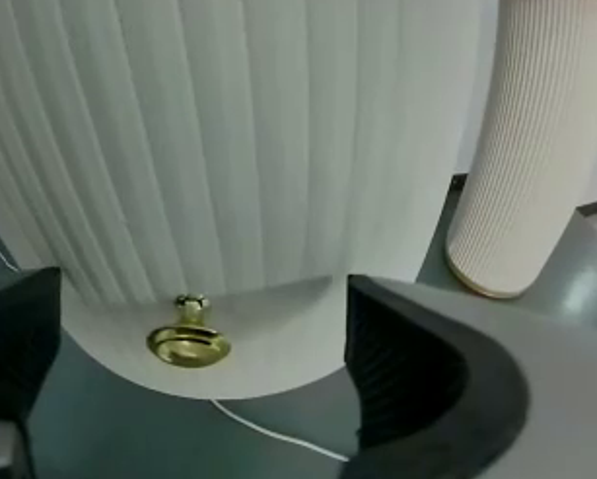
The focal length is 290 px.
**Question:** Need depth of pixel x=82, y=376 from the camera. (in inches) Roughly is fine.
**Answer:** 25in

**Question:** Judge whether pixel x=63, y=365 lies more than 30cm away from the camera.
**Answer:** Yes

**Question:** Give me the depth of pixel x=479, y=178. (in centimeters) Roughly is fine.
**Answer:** 73cm

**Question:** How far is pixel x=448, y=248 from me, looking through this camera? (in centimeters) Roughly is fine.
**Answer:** 92cm

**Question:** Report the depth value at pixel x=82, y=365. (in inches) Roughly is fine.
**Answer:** 25in

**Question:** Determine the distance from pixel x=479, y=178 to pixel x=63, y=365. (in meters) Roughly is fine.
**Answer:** 1.14m

